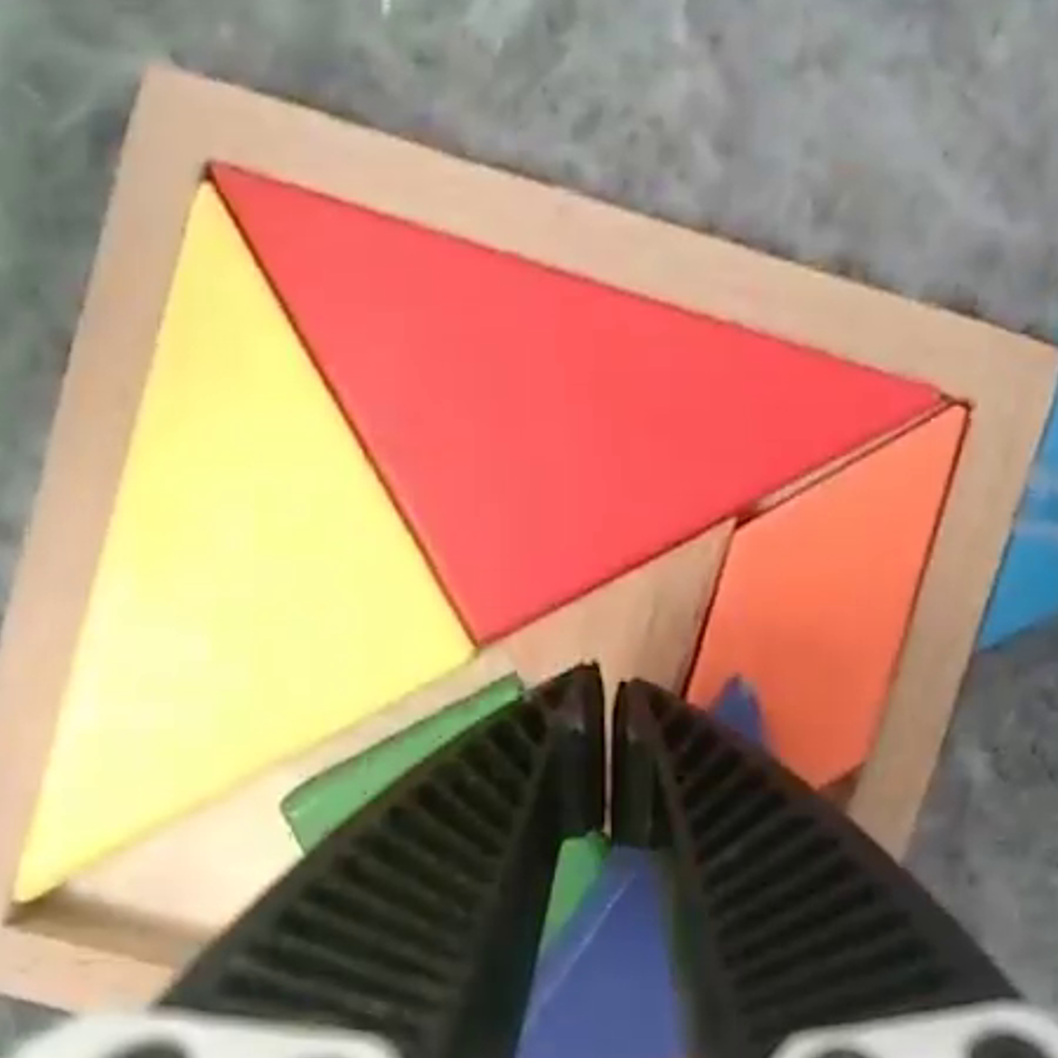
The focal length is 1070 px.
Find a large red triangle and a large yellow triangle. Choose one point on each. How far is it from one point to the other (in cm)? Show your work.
Large red triangle: at (556, 424), depth ≈ 13.8 cm
Large yellow triangle: at (269, 603), depth ≈ 13.9 cm
Gap in the image plane ≈ 4.4 cm
Depth gap = 13.9 − 13.8 = 0.1 cm
Distance = √(gap in the image plane² + depth gap²) = √(4.4² + 0.1²) = 4.4 cm
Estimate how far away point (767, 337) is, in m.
0.139
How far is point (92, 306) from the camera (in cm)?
13.7
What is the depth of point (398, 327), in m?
0.137
